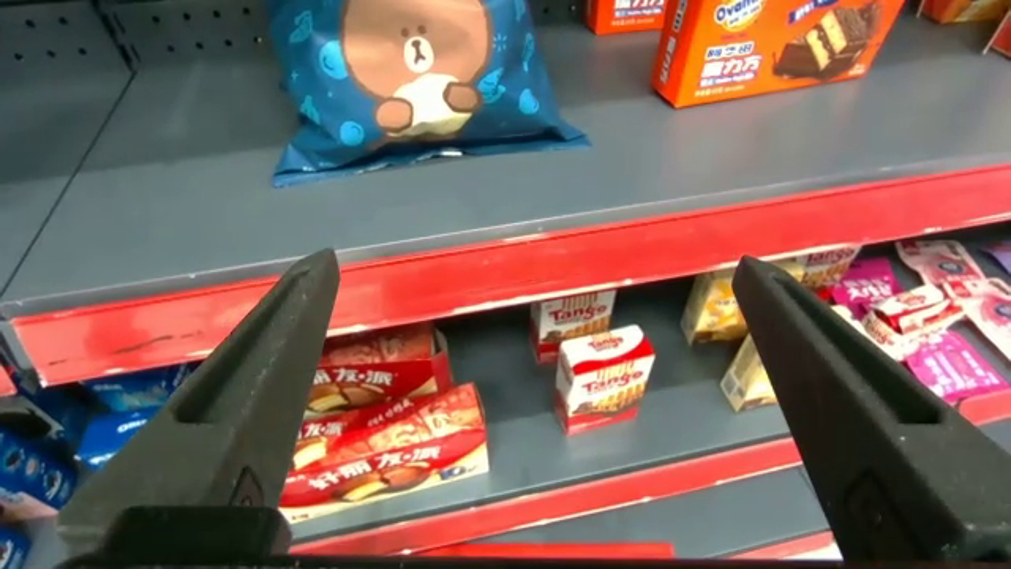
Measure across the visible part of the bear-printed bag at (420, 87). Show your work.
True size ≈ 16.8 cm
Opposite edges: (289, 92), (548, 83)
Apparent size = √((548 - 289)² + (92 - 83)²) = 259 px
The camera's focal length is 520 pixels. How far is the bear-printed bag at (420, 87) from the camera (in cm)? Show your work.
Distance from the camera = focal length · true size / apparent size = 520 · 16.8 / 259 = 33.7 cm
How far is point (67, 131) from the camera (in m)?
0.396
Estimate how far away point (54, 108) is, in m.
0.421
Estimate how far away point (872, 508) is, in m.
0.078
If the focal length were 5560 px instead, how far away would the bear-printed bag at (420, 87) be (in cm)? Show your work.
Distance from the camera = focal length · true size / apparent size = 5560 · 16.8 / 259 = 360.6 cm
